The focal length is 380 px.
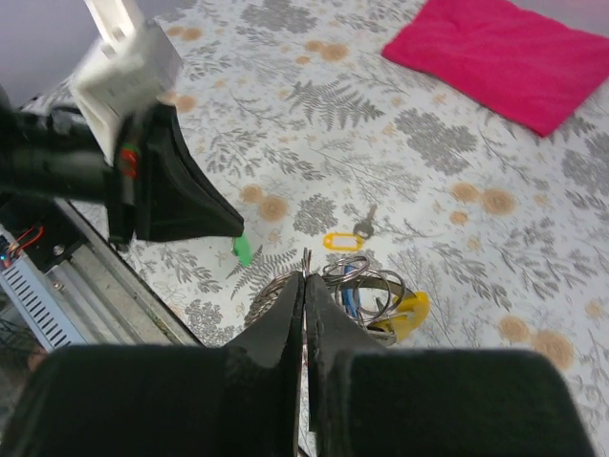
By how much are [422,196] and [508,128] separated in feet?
0.55

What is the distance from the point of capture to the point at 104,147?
21.6cm

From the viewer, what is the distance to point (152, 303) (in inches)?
18.19

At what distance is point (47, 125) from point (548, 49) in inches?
25.43

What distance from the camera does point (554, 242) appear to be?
17.11 inches

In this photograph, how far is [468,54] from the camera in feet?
1.82

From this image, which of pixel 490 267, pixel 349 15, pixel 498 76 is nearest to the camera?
pixel 490 267

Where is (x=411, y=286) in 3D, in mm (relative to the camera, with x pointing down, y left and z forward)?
(67, -124, 432)

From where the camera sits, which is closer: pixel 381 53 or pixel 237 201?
pixel 237 201

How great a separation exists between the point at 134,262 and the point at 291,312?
1.478ft

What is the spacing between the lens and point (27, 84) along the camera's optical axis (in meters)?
0.71

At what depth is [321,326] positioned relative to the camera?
0.09 metres

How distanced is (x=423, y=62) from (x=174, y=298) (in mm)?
501

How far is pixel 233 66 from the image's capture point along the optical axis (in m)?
0.65

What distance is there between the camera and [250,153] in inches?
21.76

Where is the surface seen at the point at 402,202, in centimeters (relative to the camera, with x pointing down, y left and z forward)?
(-3.4, -12.7, 48.4)

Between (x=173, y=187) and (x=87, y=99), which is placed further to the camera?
(x=173, y=187)

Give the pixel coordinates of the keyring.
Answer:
(370, 286)
